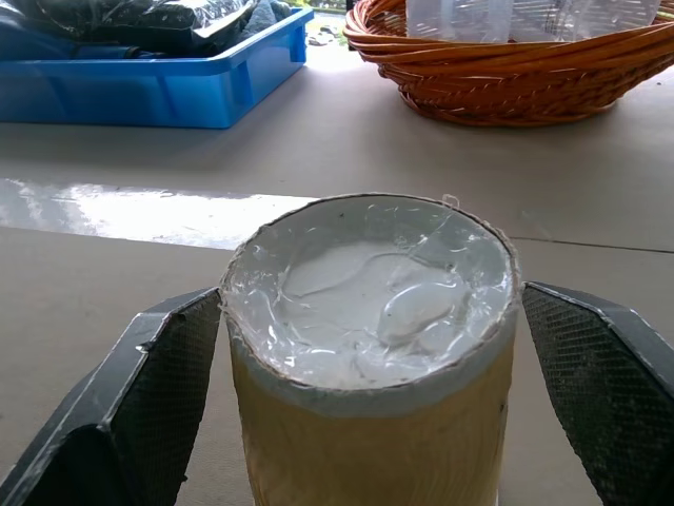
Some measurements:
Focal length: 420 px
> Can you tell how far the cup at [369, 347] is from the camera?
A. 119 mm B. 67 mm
B
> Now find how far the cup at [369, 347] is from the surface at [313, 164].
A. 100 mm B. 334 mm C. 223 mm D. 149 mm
C
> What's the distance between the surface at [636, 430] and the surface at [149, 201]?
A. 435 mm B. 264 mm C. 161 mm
B
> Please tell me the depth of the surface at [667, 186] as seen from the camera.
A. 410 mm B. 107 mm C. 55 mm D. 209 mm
D
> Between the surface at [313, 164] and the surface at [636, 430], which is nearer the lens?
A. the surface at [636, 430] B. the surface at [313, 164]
A
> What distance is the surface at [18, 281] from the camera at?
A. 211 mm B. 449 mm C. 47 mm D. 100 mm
A
